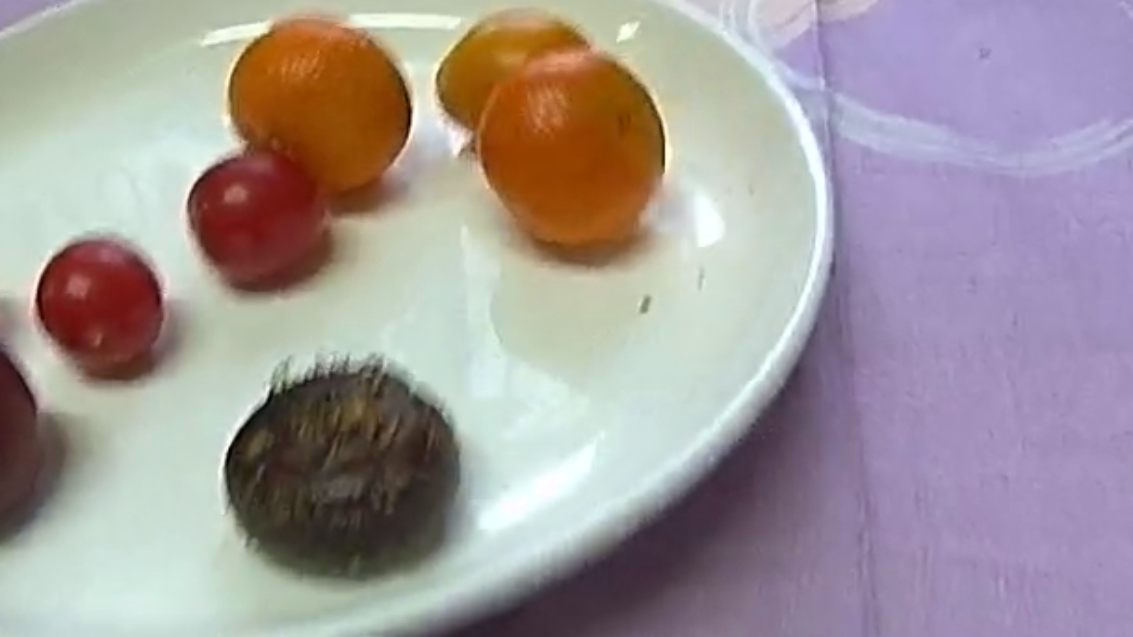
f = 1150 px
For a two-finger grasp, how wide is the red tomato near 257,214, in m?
0.029

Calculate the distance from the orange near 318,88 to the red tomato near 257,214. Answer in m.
0.035

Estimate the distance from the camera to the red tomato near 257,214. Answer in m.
0.247

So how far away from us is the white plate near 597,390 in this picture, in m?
0.231

